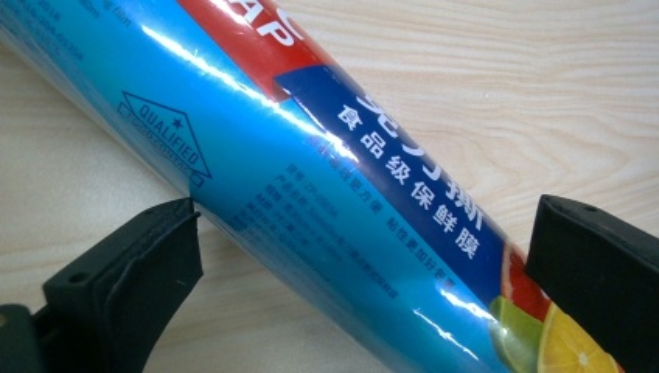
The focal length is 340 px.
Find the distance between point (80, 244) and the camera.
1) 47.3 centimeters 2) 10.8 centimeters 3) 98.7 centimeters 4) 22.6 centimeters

2) 10.8 centimeters

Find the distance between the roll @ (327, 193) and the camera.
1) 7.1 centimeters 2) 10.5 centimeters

1) 7.1 centimeters

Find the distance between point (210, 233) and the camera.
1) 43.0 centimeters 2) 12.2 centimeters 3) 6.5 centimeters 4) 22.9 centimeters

2) 12.2 centimeters

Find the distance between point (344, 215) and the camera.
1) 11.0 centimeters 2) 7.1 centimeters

2) 7.1 centimeters

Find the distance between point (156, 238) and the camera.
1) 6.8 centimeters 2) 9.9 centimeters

1) 6.8 centimeters

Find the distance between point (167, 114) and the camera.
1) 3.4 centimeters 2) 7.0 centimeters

2) 7.0 centimeters

